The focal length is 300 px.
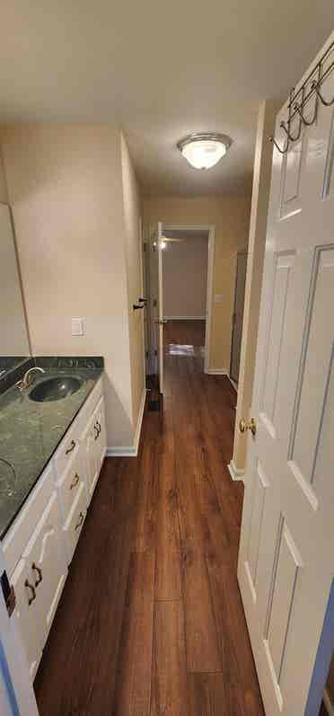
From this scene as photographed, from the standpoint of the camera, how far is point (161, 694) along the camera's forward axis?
1.15 meters

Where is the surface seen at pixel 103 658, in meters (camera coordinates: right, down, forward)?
(-0.27, 1.26, 1.26)

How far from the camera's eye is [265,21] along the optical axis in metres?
1.06

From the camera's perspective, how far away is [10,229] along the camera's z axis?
1.95 metres

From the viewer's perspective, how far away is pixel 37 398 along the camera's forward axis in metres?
1.95

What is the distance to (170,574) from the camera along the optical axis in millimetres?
1596

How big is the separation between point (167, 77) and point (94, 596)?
2.49 metres

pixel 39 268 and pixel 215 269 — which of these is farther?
pixel 215 269

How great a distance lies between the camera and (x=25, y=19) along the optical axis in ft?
3.44

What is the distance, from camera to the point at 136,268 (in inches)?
111

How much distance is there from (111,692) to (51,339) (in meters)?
1.90

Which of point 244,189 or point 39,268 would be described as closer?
point 39,268

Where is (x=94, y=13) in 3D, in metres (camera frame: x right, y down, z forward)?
(-0.25, -1.18, 1.02)

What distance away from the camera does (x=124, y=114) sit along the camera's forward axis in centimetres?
168

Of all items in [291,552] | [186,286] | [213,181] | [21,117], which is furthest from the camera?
[186,286]

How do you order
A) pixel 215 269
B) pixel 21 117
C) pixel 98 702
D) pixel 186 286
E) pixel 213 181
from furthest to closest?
pixel 186 286
pixel 215 269
pixel 213 181
pixel 21 117
pixel 98 702

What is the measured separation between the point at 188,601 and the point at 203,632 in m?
0.14

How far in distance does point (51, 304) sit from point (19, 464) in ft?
4.19

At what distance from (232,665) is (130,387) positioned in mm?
1635

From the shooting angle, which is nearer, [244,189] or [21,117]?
[21,117]

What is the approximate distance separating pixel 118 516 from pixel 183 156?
2591mm

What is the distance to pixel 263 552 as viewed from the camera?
1132 mm

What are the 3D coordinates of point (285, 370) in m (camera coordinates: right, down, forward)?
(0.36, 0.04, 0.92)
